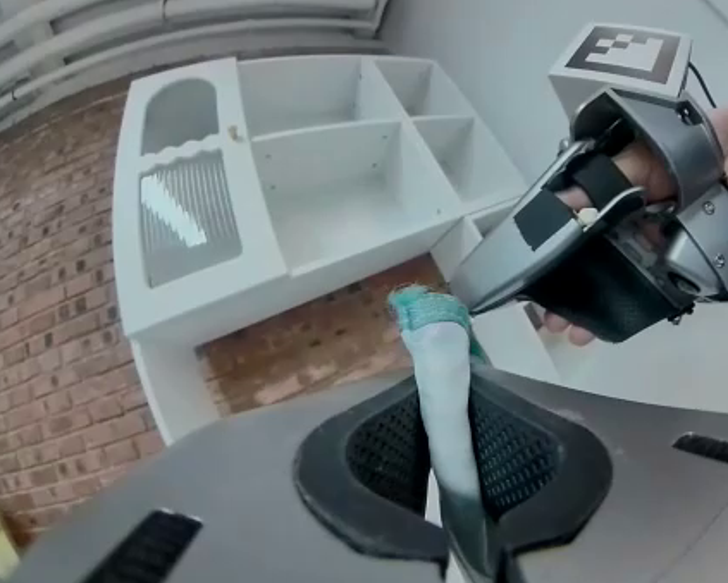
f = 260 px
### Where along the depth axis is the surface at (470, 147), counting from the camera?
Approximately 75.1 centimetres

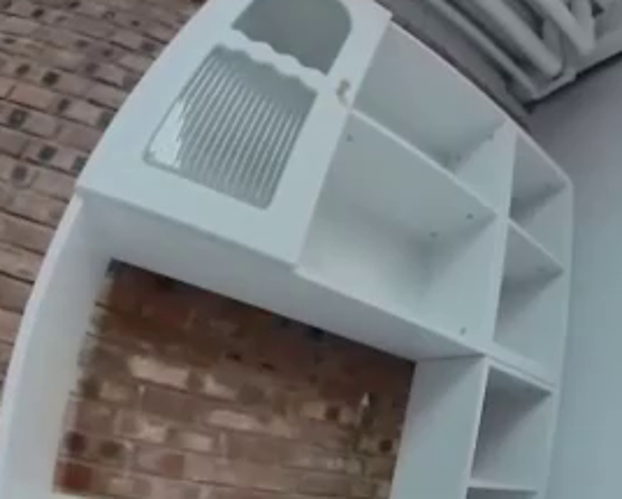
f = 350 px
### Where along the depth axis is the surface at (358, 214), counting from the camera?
Approximately 87.5 centimetres

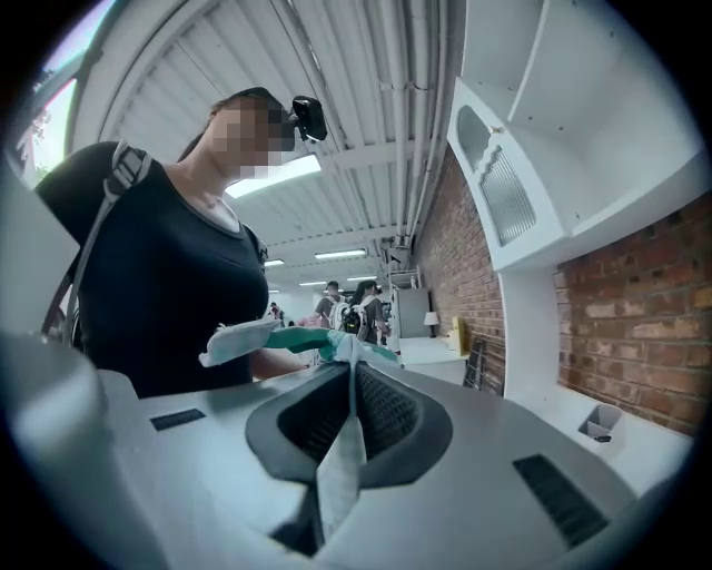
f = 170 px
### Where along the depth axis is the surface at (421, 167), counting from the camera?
Approximately 144.0 centimetres

